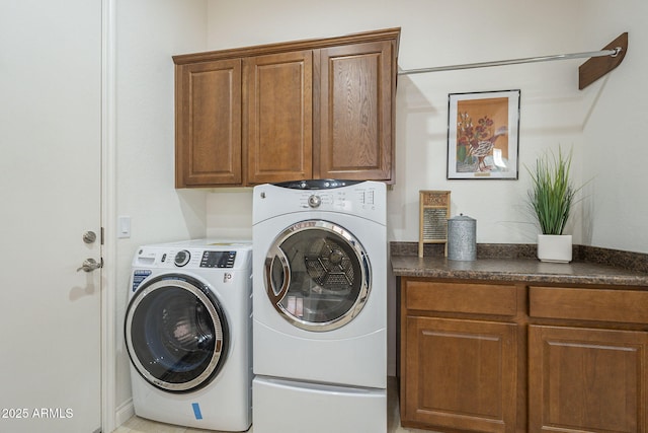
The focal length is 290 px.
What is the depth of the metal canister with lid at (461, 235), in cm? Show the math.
Endpoints: (461, 214), (462, 261)
True span ~ 29.7 cm
Span in pixels = sqrt((462 - 461)**2 + (261 - 214)**2) = 47 px
Distance from the camera = focal length * true span / span in pixels = 290 * 29.7 / 47 = 183.3 cm
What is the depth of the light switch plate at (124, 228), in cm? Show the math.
Endpoints: (124, 215), (124, 239)
True span ~ 13.3 cm
Span in pixels = 239 - 215 = 24 px
Distance from the camera = focal length * true span / span in pixels = 290 * 13.3 / 24 = 160.7 cm
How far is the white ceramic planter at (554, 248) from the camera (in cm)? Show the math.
Endpoints: (537, 248), (572, 248)
True span ~ 21.7 cm
Span in pixels = 572 - 537 = 35 px
Distance from the camera = focal length * true span / span in pixels = 290 * 21.7 / 35 = 179.8 cm
